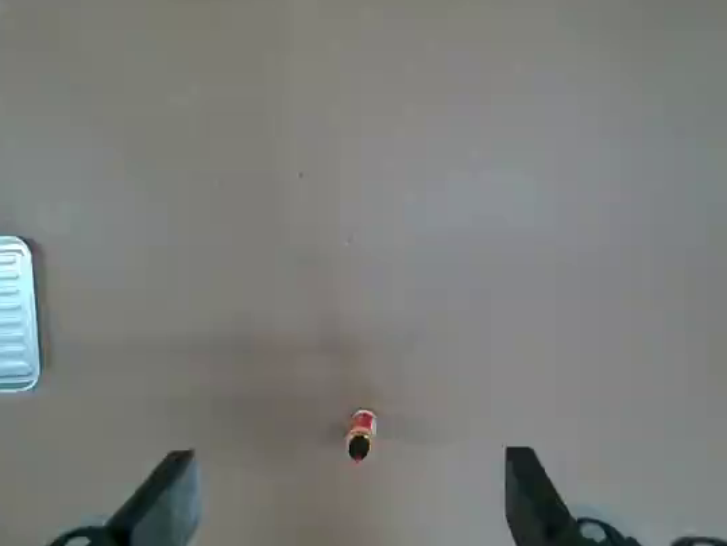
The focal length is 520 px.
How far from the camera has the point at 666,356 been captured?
0.639 meters

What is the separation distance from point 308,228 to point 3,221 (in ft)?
1.297

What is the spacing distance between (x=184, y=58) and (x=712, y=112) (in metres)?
0.664

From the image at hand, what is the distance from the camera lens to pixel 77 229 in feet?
2.237

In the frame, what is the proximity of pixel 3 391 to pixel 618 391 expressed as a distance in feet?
2.593

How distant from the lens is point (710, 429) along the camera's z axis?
0.639m

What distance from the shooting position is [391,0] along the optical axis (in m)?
0.644

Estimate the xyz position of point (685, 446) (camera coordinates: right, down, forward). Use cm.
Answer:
(40.9, 22.1, 64.2)

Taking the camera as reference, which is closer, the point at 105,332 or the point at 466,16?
the point at 466,16

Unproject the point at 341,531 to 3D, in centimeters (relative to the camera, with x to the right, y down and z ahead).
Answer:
(-2.7, 33.5, 67.7)

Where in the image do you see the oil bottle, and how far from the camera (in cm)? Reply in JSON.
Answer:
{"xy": [360, 433], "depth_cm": 58.7}

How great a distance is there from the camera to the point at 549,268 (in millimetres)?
645

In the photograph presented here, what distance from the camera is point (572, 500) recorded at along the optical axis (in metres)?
0.655

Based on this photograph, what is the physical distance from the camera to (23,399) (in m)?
0.695

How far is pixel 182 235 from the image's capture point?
2.212 ft

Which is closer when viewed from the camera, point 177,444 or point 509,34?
point 509,34

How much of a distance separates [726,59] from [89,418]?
925 mm
